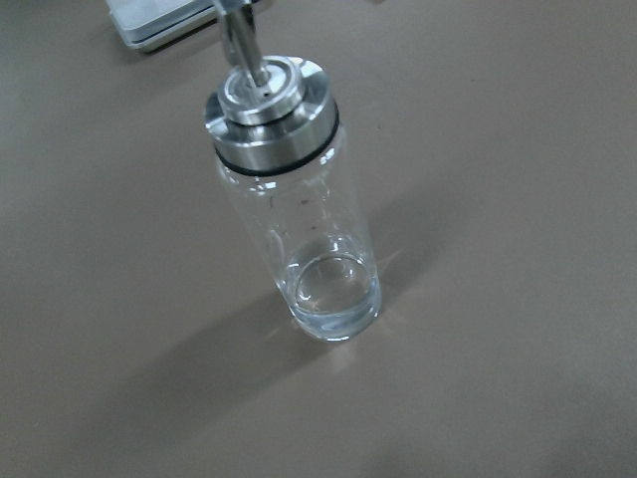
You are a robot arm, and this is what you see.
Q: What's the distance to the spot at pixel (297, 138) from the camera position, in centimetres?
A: 17.2 cm, roughly.
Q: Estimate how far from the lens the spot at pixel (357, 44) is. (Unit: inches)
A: Roughly 19.0 in.
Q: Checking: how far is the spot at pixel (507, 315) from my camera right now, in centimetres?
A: Estimated at 27.4 cm.
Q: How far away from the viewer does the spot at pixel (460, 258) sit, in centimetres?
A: Roughly 30.4 cm.
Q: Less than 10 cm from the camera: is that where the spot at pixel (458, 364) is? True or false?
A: false
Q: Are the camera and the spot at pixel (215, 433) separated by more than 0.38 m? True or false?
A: false
